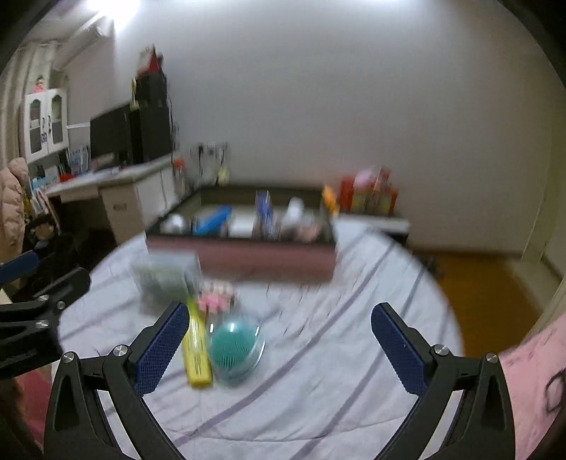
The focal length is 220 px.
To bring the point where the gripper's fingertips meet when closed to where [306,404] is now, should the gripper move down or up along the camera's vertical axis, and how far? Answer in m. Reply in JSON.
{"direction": "down", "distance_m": 0.097}

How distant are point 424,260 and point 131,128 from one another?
7.238 feet

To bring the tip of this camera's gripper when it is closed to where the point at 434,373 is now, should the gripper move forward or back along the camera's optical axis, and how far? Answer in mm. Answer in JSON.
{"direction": "back", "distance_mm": 80}

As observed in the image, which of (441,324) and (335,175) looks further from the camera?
(335,175)

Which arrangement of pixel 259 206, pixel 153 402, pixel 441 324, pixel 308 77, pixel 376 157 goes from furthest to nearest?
pixel 376 157, pixel 308 77, pixel 259 206, pixel 441 324, pixel 153 402

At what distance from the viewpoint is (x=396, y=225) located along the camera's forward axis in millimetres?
1092

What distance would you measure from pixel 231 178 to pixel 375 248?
4.029ft

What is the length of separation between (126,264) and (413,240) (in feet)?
5.869

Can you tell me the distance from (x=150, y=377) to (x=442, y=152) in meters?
1.756

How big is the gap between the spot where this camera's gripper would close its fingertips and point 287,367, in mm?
90

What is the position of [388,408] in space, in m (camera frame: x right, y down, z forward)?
(0.093, 0.141, 0.127)

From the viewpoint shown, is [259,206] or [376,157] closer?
[259,206]

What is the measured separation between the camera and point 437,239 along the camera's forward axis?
1.466 meters

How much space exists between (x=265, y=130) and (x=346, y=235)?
108.6cm

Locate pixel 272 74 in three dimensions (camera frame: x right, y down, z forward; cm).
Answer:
(-3.3, -100.0, 101.2)

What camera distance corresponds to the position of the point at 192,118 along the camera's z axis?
1.177 meters

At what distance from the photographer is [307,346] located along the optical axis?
196 mm

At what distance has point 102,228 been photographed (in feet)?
5.698

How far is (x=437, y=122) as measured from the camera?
1.024 m

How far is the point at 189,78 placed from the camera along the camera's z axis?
3.368 ft

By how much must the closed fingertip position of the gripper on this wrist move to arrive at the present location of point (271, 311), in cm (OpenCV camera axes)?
(-0.9, 4.1, 10.5)

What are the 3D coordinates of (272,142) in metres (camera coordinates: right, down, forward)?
(-0.037, -0.618, 1.244)

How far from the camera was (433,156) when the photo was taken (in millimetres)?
1157

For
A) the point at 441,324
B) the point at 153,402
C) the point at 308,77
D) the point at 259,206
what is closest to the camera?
the point at 153,402

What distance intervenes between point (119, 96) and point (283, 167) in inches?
57.74

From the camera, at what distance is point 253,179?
54.22 inches
